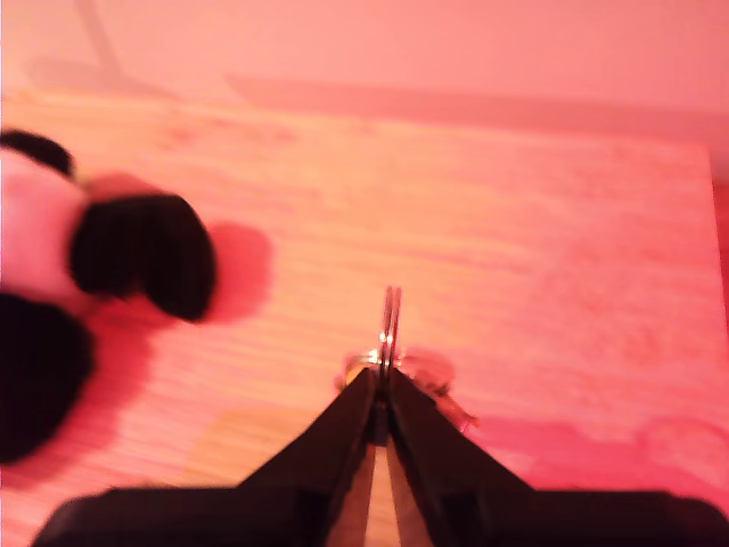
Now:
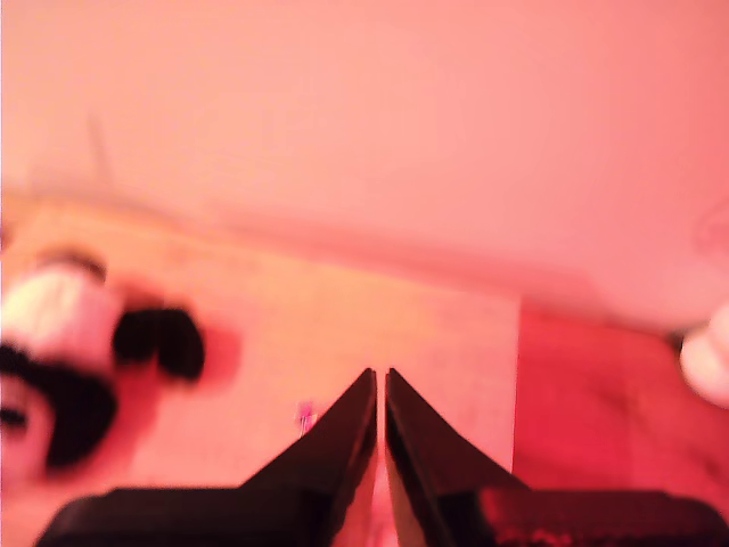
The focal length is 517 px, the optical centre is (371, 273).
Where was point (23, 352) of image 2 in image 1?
out of view
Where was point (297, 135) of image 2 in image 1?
out of view
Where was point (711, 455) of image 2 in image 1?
out of view
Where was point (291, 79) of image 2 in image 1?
out of view
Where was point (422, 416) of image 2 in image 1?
on the gripper
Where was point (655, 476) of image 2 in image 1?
out of view
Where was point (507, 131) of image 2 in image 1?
out of view
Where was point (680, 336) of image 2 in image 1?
out of view
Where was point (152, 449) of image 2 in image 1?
[144, 409]
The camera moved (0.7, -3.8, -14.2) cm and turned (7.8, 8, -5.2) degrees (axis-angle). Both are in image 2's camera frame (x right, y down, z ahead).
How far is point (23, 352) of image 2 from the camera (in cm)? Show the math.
Same point in image 1: out of view, so can't triangulate
Estimated depth: about 33.0 cm
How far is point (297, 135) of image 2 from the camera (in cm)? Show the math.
Same point in image 1: out of view, so can't triangulate
Estimated depth: about 54.3 cm
